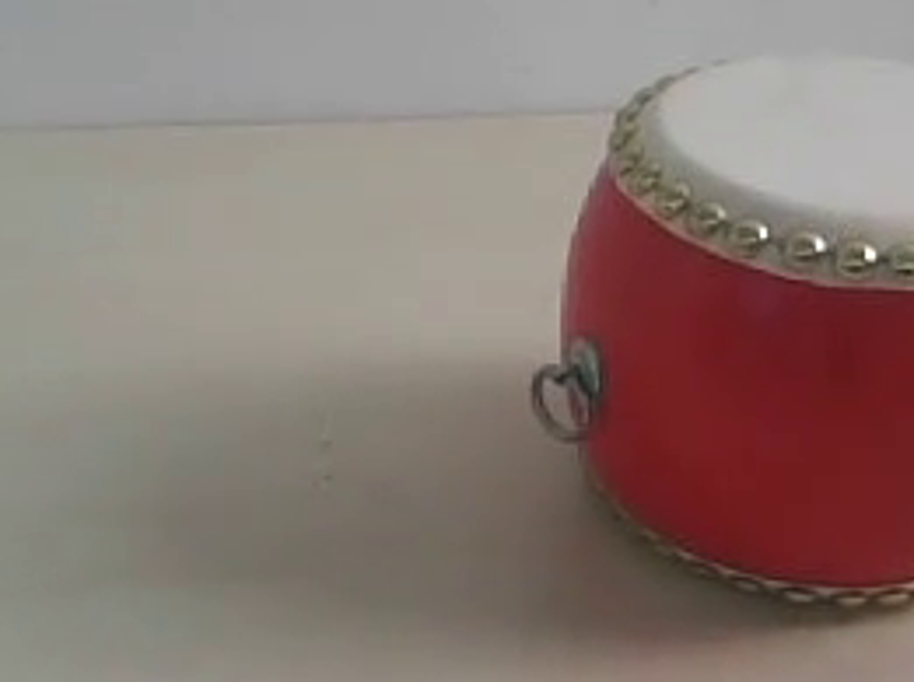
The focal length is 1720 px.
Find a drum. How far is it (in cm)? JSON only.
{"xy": [824, 375], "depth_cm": 38.4}
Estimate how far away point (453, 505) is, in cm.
46.0
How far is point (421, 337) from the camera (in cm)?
53.5
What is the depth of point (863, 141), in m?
0.41
